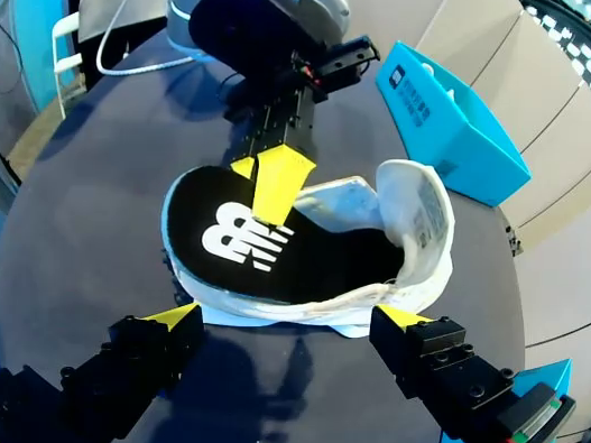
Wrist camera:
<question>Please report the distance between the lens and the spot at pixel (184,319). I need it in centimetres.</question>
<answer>The spot at pixel (184,319) sits about 8.7 cm away.</answer>
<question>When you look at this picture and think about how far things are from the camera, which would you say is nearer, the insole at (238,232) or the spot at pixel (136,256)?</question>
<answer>The insole at (238,232), I think.</answer>
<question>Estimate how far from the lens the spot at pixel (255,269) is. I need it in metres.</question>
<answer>Depth: 0.117 m.</answer>
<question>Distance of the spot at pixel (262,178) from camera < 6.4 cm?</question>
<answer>No</answer>
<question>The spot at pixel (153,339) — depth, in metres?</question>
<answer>The spot at pixel (153,339) sits about 0.063 m away.</answer>
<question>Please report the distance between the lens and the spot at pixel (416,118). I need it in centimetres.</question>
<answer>37.7 cm or so.</answer>
